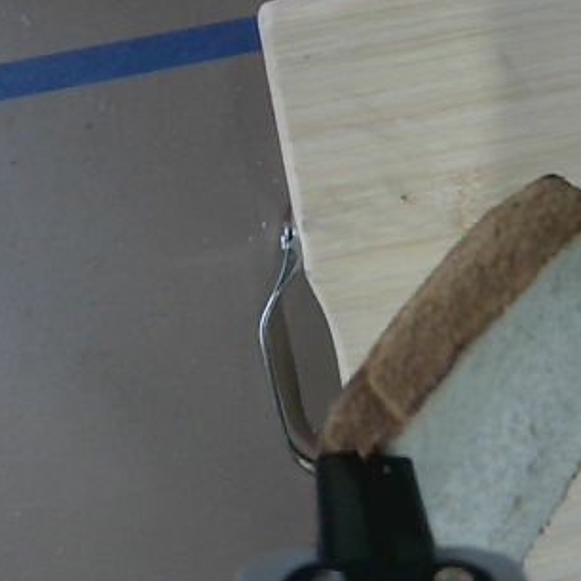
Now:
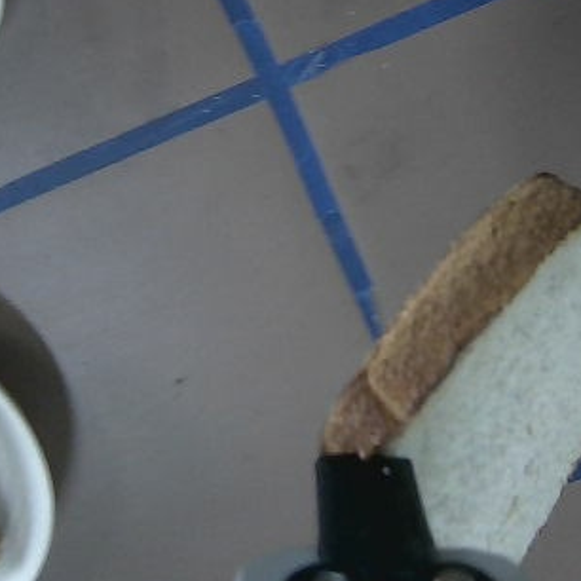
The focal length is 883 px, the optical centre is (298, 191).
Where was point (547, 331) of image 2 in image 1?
moved
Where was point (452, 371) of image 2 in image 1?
moved
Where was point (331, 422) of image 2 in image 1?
moved
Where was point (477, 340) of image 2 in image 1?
moved
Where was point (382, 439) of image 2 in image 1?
moved
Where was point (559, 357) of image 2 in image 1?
moved
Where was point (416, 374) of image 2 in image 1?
moved
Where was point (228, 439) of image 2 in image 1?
out of view
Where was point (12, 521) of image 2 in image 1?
out of view
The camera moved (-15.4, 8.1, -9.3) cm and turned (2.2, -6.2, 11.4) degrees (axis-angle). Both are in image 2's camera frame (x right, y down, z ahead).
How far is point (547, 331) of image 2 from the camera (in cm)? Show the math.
In image 1: it moved, so can't triangulate
Depth ≈ 17.8 cm
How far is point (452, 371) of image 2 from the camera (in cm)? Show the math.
In image 1: it moved, so can't triangulate
Depth ≈ 16.0 cm
